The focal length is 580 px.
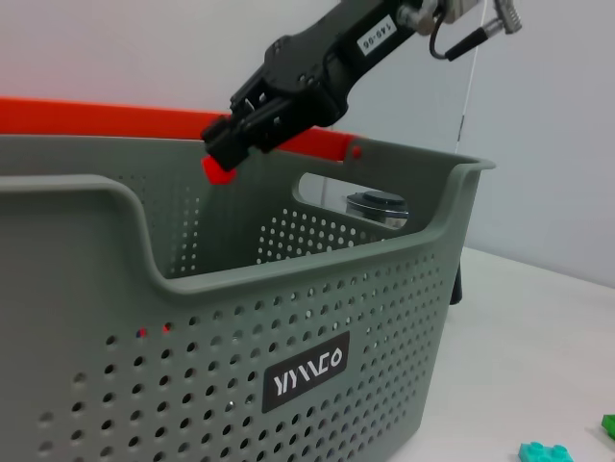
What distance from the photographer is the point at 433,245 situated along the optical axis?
1.081 feet

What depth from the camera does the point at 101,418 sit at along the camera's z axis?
19.0 centimetres

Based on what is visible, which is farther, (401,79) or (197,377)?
(401,79)

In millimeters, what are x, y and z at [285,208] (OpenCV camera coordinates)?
(-13, -23, 501)

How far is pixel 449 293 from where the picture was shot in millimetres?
371

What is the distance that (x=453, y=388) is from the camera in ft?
1.592

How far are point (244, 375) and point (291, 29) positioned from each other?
42.1cm

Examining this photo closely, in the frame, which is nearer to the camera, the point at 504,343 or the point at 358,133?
the point at 504,343

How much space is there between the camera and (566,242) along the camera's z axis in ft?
2.864

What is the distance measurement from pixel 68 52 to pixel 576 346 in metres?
0.539

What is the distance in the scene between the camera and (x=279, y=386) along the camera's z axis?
0.817 feet

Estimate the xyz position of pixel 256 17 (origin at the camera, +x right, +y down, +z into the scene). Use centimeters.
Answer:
(-4.1, -19.6, 53.1)

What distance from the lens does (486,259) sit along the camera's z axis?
0.898 metres

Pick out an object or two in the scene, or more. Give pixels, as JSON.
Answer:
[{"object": "small red block", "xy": [218, 169]}]

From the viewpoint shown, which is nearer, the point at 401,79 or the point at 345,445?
the point at 345,445

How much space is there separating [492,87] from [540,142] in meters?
0.114

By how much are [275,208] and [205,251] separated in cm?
7.5

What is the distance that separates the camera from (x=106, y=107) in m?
0.432
